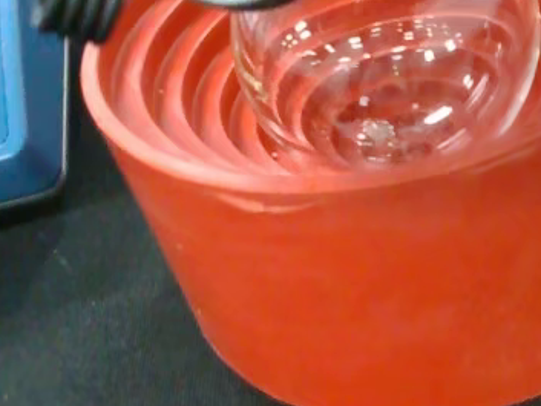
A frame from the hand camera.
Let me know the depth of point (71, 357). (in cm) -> 17.5 cm
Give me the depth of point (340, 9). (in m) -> 0.144 m
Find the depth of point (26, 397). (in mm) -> 171 mm
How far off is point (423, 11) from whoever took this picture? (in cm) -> 14.2 cm
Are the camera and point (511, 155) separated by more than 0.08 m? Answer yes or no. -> yes
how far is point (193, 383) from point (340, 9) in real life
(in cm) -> 6.8 cm
